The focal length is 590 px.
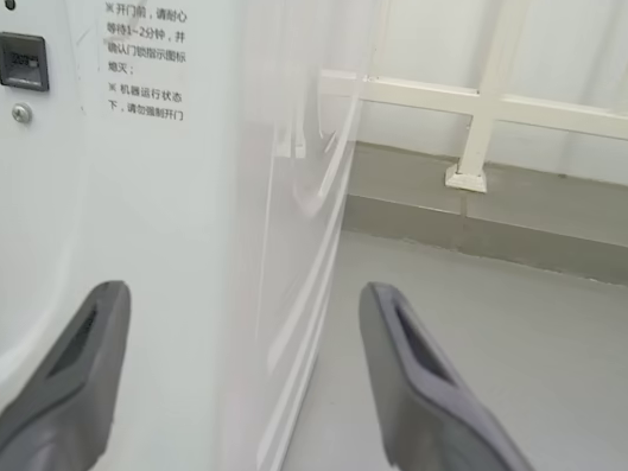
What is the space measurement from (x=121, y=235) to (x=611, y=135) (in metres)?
0.988

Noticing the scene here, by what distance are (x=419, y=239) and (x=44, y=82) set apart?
0.891 meters

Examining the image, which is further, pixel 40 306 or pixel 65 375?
pixel 40 306

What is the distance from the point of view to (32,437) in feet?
0.227

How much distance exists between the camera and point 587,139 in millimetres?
1135

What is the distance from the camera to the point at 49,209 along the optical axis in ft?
0.792

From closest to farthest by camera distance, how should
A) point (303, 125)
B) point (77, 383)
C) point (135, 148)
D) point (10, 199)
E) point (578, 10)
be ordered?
point (77, 383), point (135, 148), point (10, 199), point (303, 125), point (578, 10)

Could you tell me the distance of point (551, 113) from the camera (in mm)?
1013

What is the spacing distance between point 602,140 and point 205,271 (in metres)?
1.086

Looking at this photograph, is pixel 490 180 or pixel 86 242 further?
pixel 490 180

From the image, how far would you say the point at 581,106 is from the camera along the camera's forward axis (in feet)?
3.404

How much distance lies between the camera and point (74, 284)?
0.240m

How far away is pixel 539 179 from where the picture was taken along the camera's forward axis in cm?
116.1

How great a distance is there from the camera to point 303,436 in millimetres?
649

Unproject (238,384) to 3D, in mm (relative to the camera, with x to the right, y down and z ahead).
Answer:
(-36, 70, 274)

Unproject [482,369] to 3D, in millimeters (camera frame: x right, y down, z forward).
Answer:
(208, 169, 785)

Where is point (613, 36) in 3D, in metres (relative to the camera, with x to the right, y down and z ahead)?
(0.469, -0.317, 0.976)

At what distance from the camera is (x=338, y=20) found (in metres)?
0.326

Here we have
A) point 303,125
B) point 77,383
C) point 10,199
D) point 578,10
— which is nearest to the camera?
point 77,383

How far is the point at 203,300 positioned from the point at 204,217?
38 millimetres

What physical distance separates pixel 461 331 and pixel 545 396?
0.440 ft

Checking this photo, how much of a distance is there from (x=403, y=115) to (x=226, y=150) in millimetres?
951

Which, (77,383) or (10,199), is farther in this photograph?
(10,199)
